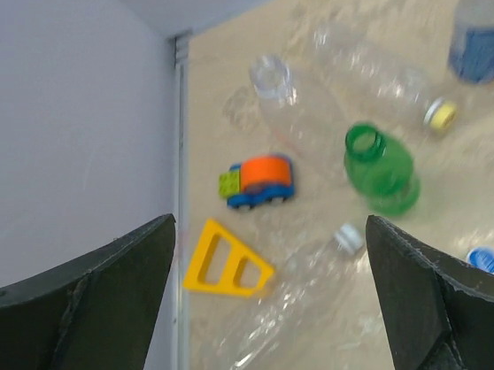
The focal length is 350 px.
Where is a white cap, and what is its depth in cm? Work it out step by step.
Location: (349, 238)
Edges: (340, 229), (360, 249)
Size in the image = √((360 − 340)² + (249 − 229)²) = 28 px
Real size ≈ 3.0 cm
Depth = focal length × real size / size in the image = 350 × 3.0 / 28 = 37.5 cm
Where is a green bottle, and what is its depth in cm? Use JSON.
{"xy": [378, 163], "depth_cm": 27.5}
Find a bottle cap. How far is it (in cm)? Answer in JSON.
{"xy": [484, 258], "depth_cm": 32.2}
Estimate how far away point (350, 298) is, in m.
0.37
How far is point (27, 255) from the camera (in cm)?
34.9
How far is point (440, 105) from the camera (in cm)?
35.9
